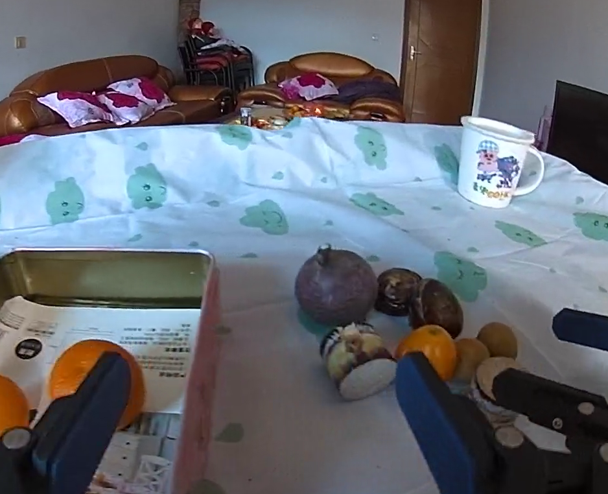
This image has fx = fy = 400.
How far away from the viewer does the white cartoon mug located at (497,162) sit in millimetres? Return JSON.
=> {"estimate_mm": 426}
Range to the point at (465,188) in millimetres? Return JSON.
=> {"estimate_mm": 474}
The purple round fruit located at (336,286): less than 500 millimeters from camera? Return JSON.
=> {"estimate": true}
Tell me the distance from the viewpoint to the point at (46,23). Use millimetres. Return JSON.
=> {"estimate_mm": 2197}
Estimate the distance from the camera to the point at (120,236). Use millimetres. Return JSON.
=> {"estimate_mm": 330}
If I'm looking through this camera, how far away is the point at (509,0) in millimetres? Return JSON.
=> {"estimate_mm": 2885}
